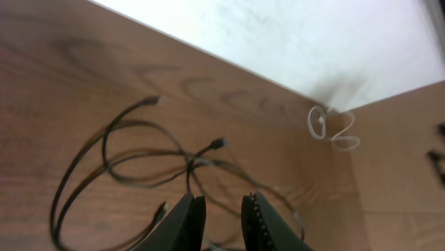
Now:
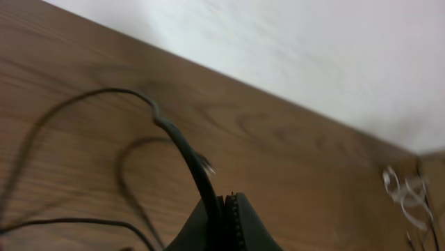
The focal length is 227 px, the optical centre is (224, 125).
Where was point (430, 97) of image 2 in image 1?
[356, 62]
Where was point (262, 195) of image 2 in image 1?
[210, 160]
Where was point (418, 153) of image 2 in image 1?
[343, 112]
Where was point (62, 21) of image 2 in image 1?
out of view
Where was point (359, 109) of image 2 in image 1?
[298, 72]
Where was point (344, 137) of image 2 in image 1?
[285, 100]
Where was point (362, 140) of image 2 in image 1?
[300, 102]
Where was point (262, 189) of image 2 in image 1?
[210, 154]
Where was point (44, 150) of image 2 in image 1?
out of view
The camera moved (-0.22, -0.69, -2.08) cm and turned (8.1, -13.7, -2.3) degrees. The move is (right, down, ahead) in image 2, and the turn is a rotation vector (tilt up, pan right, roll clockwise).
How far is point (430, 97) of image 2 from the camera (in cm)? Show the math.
Match in image 1: (356, 62)
Lens distortion: small
Without the rotation = (356, 62) rotated by (-8.1, 13.7, 2.3) degrees = (439, 94)
Shift in x = 439 - 430 = 9 px, too small to triangulate
Estimated depth ≈ 54.2 cm
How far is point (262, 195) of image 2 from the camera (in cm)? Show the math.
Match in image 1: (210, 160)
Lens distortion: small
Without the rotation = (210, 160) rotated by (-8.1, 13.7, 2.3) degrees = (263, 195)
Shift in x = 263 - 262 = 1 px, too small to triangulate
Estimated depth ≈ 44.7 cm
